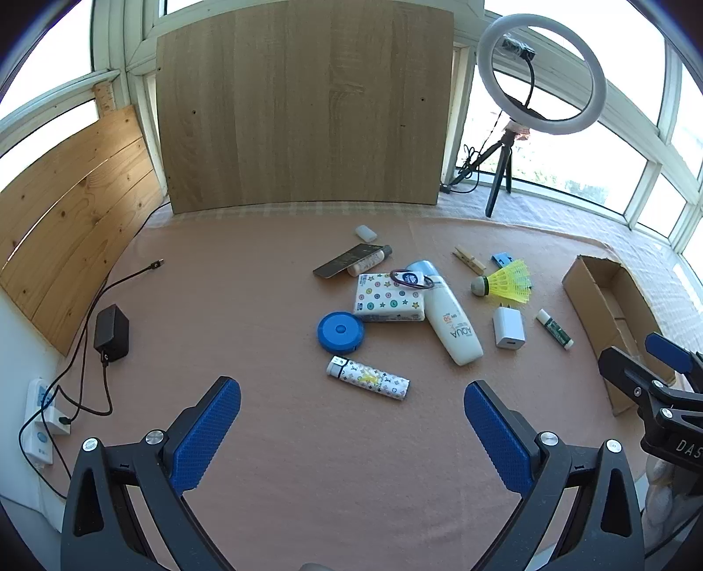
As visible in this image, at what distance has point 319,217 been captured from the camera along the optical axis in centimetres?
44.3

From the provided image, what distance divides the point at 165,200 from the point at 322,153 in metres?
0.41

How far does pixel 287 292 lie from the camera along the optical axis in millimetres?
332

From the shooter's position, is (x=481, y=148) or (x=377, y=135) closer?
(x=377, y=135)

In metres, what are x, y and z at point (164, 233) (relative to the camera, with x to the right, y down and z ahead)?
(-0.364, -0.127, 0.418)

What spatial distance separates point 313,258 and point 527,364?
1.040ft

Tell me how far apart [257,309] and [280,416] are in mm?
135

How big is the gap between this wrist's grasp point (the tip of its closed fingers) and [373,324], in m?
0.18

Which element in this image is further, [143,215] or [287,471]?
[143,215]

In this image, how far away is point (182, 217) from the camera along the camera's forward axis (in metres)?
0.45

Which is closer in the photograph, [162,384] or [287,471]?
[287,471]

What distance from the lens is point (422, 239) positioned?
1.352 feet

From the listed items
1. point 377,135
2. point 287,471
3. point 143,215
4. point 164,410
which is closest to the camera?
point 287,471

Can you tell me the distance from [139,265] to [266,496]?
416 mm

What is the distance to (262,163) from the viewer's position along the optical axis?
42.2cm

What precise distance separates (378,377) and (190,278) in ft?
0.98

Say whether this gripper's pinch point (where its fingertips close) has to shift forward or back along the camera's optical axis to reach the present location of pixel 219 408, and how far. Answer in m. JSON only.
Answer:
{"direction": "back", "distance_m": 0.043}

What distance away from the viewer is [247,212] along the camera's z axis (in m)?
0.46

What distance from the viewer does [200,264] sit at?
1.191 feet

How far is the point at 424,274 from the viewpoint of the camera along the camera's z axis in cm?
32.0

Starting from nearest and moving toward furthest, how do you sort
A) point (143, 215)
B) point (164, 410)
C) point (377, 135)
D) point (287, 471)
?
point (287, 471) < point (164, 410) < point (377, 135) < point (143, 215)

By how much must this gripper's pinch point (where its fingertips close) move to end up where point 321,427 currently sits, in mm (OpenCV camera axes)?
(-29, 83, 99)

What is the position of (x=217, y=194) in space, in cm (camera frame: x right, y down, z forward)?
(-26.2, -20.4, 44.9)

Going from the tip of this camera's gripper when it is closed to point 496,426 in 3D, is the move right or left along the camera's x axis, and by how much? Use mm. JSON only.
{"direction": "right", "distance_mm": 49}

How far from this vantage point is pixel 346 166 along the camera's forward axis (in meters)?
0.44

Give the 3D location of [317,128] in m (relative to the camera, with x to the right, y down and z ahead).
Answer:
(-0.061, -0.289, 0.390)

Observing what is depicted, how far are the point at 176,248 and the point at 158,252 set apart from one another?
40 millimetres
